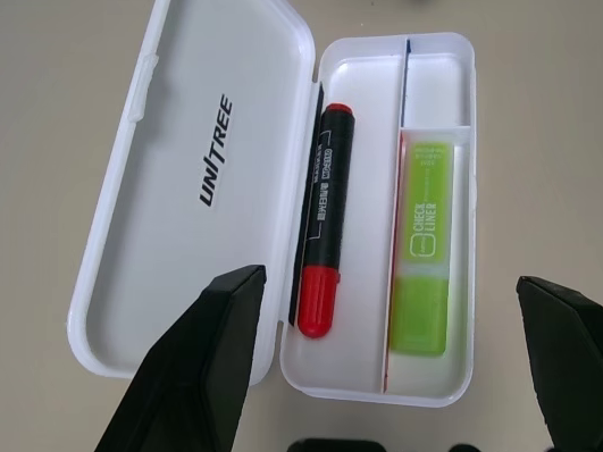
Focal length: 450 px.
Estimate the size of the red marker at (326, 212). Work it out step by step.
True span ≈ 12.3 cm
Edges: (314, 338), (337, 104)
Span in pixels = √((337 − 314)² + (338 − 104)²) = 235 px
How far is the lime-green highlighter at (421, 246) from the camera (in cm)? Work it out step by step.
True span ≈ 10.5 cm
Edges: (417, 353), (426, 142)
Span in pixels = √((426 − 417)² + (353 − 142)²) = 211 px
Depth = focal length × true span ÷ span in pixels = 450 × 10.5 ÷ 211 = 22.4 cm
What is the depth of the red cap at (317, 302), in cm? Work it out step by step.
True span ≈ 3.3 cm
Edges: (315, 338), (321, 266)
Span in pixels = √((321 − 315)² + (338 − 266)²) = 72 px
Depth = focal length × true span ÷ span in pixels = 450 × 3.3 ÷ 72 = 20.6 cm
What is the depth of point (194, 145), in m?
0.186
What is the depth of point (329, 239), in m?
0.216
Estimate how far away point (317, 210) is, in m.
0.220
